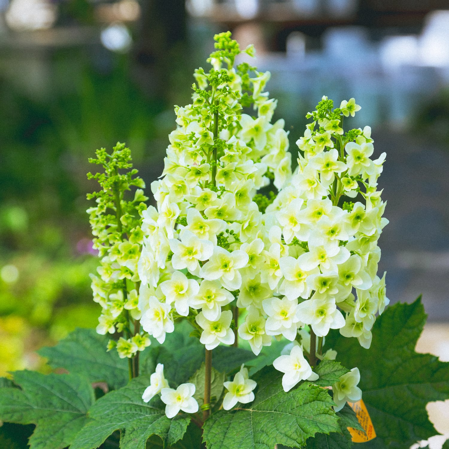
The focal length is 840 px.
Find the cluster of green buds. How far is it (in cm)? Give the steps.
Position in the image: (117, 249)
Opposite edges: (114, 147), (133, 375)
Size in the image = √((133 − 114)² + (375 − 147)²) = 229 px
True size ≈ 21.2 cm
Depth = focal length × true size / size in the image = 840 × 21.2 / 229 = 77.8 cm
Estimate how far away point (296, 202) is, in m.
0.703
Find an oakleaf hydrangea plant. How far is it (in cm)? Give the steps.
Position in the image: (243, 237)
Opposite edges: (170, 417), (324, 97)
Size in the image = √((324 − 170)² + (417 − 97)²) = 355 px
True size ≈ 30.5 cm
Depth = focal length × true size / size in the image = 840 × 30.5 / 355 = 72.2 cm
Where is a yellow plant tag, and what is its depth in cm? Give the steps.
Position in the image: (362, 422)
Opposite edges: (358, 400), (364, 441)
Size in the image = √((364 − 358)² + (441 − 400)²) = 41 px
True size ≈ 3.9 cm
Depth = focal length × true size / size in the image = 840 × 3.9 / 41 = 79.9 cm
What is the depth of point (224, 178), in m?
0.731
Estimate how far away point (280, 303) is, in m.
0.706
